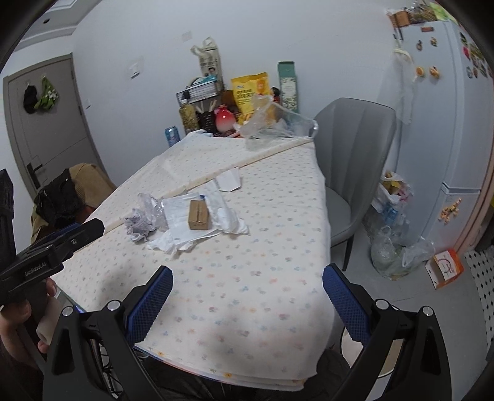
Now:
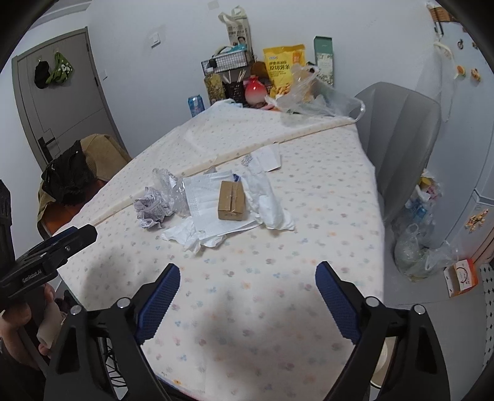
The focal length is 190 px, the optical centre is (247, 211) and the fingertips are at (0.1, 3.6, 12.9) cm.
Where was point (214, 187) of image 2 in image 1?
[186, 205]
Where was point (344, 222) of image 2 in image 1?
[289, 224]
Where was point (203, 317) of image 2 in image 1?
[180, 301]
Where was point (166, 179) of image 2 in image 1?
[149, 201]
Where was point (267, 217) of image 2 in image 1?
[223, 223]
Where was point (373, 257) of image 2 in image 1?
[314, 248]
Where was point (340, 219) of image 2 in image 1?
[287, 222]
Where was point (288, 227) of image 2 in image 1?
[243, 232]
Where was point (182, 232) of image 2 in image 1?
[163, 241]
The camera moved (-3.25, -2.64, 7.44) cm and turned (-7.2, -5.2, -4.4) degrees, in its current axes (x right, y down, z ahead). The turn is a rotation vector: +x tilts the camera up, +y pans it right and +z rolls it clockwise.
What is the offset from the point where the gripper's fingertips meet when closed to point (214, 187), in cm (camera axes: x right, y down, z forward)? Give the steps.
Same point in image 1: (186, 205)
Lens distortion: too large to triangulate
Depth by eye ≈ 27.1 cm
Right of the camera ≈ -4.7 cm
Down from the camera ≈ -3.6 cm
Offset = (right, down, depth) - fingertips = (-4.7, -3.6, 27.1) - (0.1, 3.6, 12.9) = (-4.8, -7.2, 14.2) cm
Is that point where the fingertips would close? no
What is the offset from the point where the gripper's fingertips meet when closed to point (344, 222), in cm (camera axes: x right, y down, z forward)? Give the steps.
Same point in image 1: (289, 224)
Lens distortion: too large to triangulate
Depth by eye ≈ 23.6 cm
Right of the camera ≈ 13.3 cm
Down from the camera ≈ 1.5 cm
Offset = (right, down, depth) - fingertips = (13.3, 1.5, 23.6) - (0.1, 3.6, 12.9) = (13.2, -2.1, 10.7) cm
Is that point where the fingertips would close? no
